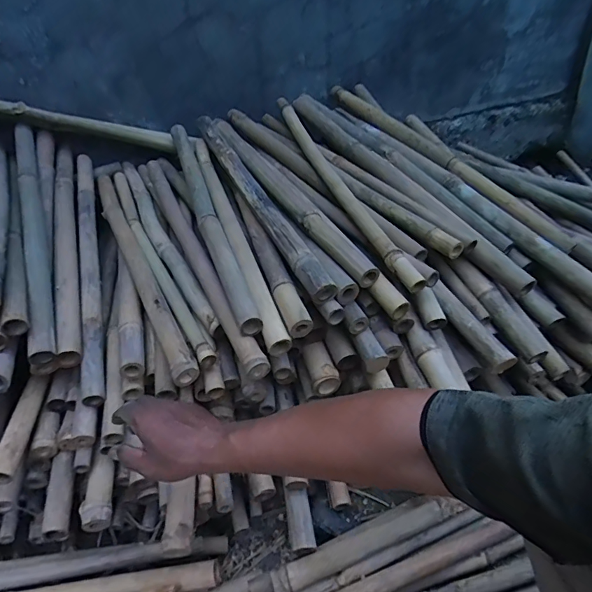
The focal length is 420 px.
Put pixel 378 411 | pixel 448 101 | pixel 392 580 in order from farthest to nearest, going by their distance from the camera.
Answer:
pixel 448 101
pixel 392 580
pixel 378 411

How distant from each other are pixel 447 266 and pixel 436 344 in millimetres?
148

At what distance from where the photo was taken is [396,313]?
1.953ft

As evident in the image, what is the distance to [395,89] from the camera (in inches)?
40.55

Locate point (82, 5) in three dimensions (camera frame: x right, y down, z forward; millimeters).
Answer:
(-423, -574, 822)

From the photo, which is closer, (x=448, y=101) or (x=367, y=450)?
(x=367, y=450)

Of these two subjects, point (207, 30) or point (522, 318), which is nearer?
point (522, 318)

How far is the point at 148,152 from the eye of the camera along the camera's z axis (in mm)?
984

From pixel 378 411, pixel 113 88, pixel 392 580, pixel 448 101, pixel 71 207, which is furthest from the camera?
pixel 448 101

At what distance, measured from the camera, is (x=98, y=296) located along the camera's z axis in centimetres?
71.6

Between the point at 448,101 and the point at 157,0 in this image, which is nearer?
the point at 157,0

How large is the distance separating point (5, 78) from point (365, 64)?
0.787 meters

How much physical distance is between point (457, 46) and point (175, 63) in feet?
2.138

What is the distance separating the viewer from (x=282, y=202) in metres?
0.738

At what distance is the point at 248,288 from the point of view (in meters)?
0.610

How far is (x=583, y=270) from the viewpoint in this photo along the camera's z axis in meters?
0.659

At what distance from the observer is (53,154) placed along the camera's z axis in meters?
0.898

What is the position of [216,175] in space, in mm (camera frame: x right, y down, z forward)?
(-161, -243, 841)

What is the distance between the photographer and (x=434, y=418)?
0.326m

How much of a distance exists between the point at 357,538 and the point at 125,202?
2.521 feet

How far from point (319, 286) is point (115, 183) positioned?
0.621 meters

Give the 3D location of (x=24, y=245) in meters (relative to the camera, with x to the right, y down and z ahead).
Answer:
(-0.455, -0.084, 0.698)

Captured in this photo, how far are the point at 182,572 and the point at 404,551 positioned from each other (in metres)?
0.323
